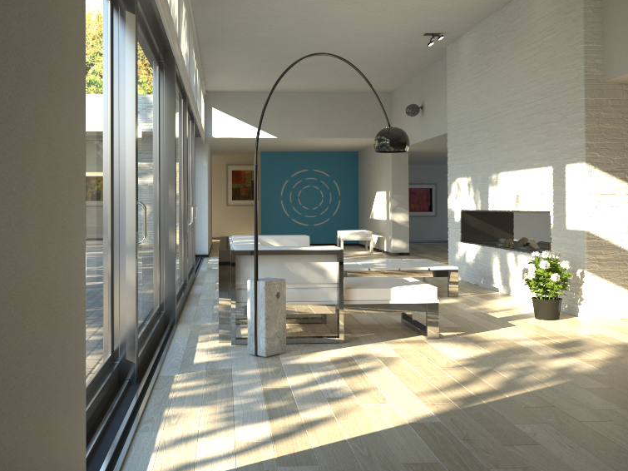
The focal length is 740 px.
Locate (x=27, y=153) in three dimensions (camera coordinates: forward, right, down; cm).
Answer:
(143, -57, -16)

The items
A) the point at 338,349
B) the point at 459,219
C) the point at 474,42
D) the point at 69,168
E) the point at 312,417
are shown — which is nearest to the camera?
the point at 69,168

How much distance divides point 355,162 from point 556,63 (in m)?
10.6

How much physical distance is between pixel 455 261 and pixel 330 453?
6976mm

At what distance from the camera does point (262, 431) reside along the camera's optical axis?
10.3 ft

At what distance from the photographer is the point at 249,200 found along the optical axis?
68.1ft

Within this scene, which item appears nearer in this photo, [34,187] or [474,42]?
[34,187]

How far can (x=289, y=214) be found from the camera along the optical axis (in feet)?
56.0

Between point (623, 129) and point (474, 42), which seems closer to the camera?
point (623, 129)

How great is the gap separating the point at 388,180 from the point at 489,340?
902cm

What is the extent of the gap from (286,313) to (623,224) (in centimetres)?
301

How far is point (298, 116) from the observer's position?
13.6 meters

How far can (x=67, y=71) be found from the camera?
1.80 meters

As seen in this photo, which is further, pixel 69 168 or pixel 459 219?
pixel 459 219

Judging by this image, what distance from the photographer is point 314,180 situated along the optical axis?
17.1 metres

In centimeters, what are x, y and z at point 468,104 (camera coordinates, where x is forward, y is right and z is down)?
(899, 187, -159)

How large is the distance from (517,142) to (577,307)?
76.6 inches

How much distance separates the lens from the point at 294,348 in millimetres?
4946

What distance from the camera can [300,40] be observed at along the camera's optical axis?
9.29m

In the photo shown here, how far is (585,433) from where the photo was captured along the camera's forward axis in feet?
10.4

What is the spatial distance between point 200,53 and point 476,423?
7.83 meters

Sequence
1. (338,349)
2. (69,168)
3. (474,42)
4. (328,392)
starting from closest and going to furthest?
1. (69,168)
2. (328,392)
3. (338,349)
4. (474,42)

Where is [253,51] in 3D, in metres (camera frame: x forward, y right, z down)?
(9.90, -0.83, -2.51)
